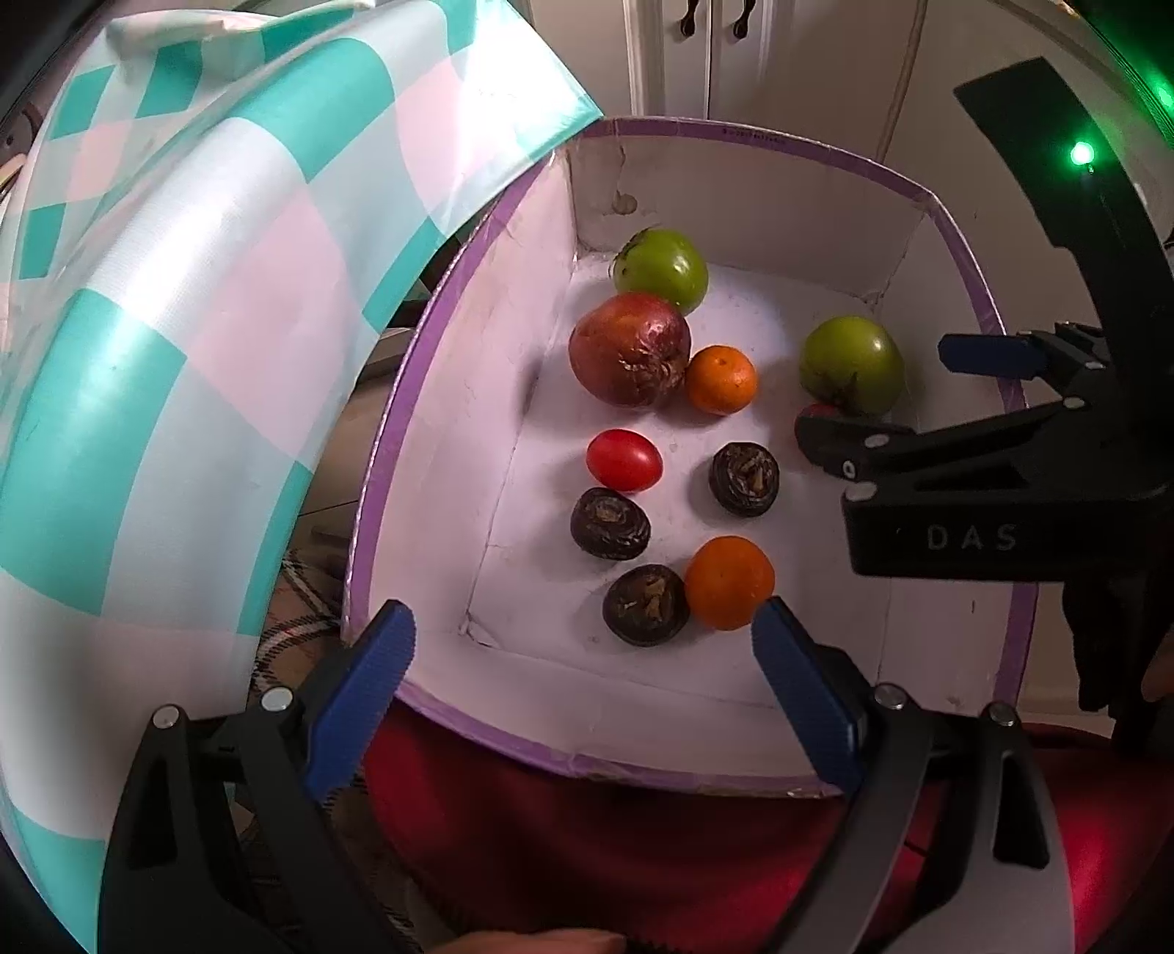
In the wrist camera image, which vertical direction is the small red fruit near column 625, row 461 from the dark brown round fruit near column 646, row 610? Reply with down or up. Up.
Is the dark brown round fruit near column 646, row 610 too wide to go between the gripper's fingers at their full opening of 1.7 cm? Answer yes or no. Yes.
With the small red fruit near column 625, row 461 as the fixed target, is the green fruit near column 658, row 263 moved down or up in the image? Down.
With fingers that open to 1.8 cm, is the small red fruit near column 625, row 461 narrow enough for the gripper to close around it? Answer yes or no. No.
